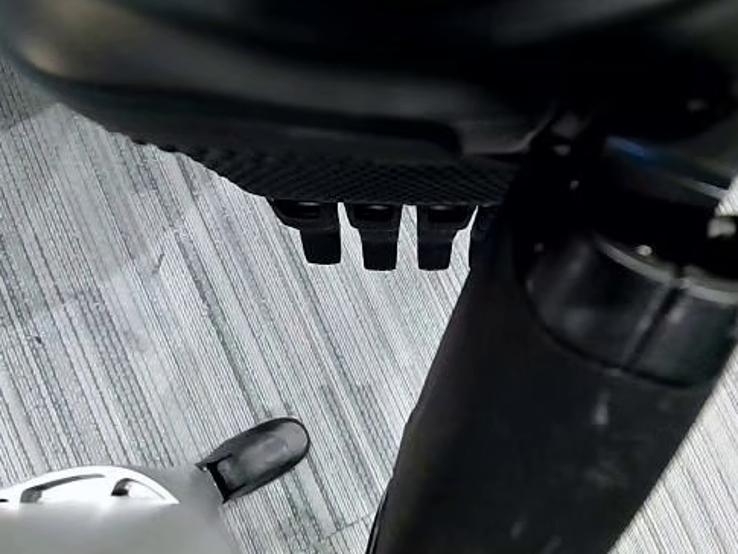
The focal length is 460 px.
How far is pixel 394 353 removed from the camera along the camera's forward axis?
636 mm

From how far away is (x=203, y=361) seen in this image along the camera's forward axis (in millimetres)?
610

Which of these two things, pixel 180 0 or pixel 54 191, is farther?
pixel 54 191

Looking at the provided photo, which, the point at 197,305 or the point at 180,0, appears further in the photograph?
the point at 197,305

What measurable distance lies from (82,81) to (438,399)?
56mm

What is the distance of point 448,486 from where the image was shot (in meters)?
0.059

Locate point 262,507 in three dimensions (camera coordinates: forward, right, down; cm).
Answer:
(57.4, -13.2, 28.9)

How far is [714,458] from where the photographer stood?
644mm

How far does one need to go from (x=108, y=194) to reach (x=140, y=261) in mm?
96

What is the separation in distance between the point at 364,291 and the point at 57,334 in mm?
376

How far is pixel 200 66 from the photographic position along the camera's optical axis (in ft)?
0.176

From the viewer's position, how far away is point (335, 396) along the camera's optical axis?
0.613m

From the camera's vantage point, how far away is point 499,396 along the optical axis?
0.170 ft

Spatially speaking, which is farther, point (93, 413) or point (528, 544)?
point (93, 413)

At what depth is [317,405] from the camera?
0.609 meters

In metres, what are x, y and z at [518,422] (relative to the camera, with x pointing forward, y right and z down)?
(0.051, 0.017, 0.017)

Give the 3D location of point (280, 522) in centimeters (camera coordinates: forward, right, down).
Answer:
(57.1, -11.0, 30.8)

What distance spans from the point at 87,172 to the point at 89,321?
192mm

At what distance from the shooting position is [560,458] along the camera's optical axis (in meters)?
0.050

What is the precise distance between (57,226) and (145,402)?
0.809ft
